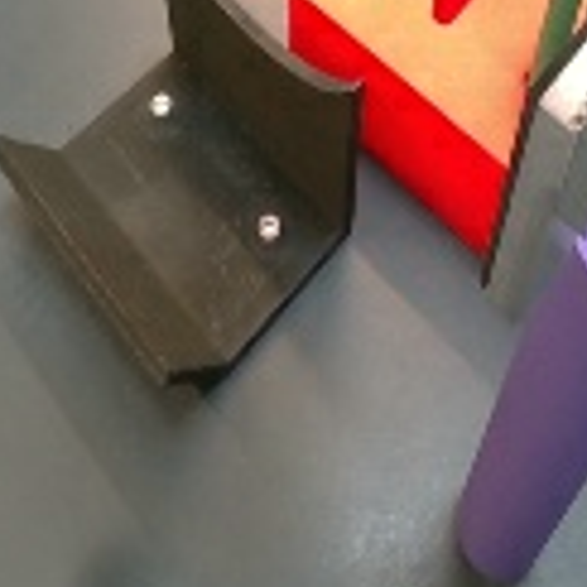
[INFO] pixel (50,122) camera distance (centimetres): 37
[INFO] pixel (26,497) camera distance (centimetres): 30
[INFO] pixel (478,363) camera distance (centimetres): 32
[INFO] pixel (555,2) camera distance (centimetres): 28
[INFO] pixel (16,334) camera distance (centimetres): 32
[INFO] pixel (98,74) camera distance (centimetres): 38
